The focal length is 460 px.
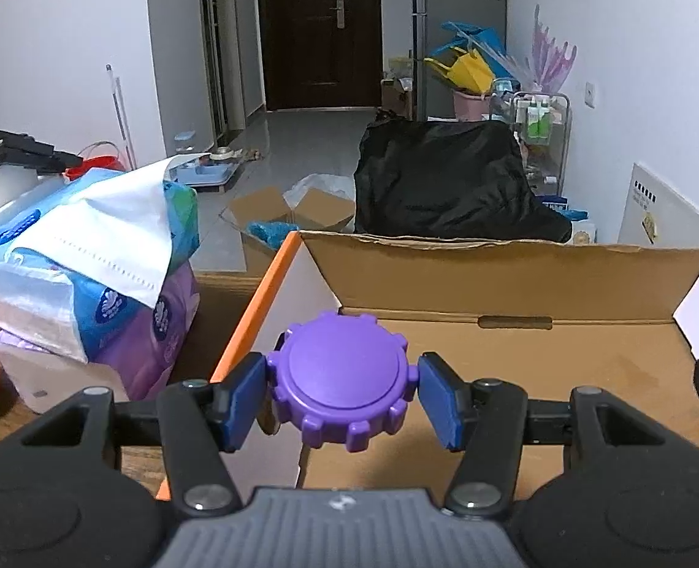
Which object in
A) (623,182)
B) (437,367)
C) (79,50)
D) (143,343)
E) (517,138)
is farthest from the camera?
(79,50)

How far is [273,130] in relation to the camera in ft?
11.793

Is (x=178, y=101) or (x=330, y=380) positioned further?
(x=178, y=101)

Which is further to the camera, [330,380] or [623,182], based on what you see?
[623,182]

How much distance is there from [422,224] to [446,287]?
97.8 centimetres

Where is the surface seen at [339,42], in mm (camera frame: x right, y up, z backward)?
(-85, 2243, -3865)

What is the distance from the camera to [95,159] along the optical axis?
2.287 m

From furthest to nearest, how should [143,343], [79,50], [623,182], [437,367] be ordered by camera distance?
1. [79,50]
2. [623,182]
3. [143,343]
4. [437,367]

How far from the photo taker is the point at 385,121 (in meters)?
1.206

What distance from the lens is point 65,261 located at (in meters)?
0.198

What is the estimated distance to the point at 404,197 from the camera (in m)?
1.267

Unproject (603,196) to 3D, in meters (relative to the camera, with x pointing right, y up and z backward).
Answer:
(0.851, 0.278, -1.345)

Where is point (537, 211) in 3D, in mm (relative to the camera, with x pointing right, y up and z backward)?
(496, 184, -1128)

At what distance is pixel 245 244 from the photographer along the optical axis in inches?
62.86

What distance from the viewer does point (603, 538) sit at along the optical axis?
4.8cm

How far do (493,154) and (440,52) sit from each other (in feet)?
4.187

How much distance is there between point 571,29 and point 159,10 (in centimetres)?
206.9

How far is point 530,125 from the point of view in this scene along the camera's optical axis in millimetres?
1518

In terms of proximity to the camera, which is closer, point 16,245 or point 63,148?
point 16,245

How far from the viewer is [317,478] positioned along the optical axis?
0.223m

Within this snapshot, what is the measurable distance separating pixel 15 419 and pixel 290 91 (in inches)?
172.20

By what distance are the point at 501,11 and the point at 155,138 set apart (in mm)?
2121

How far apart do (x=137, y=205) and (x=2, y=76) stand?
2951 millimetres
